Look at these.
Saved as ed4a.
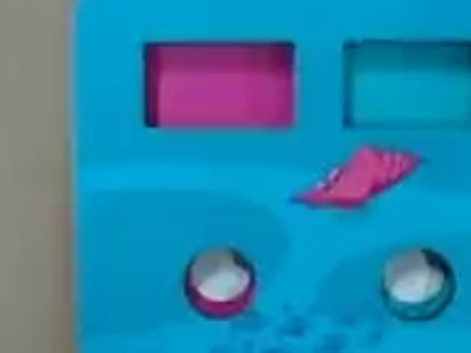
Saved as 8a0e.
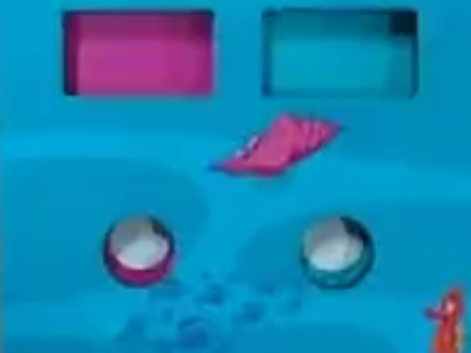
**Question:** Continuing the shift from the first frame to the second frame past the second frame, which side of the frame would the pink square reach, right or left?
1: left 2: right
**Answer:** 1

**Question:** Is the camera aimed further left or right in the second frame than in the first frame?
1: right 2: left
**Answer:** 1

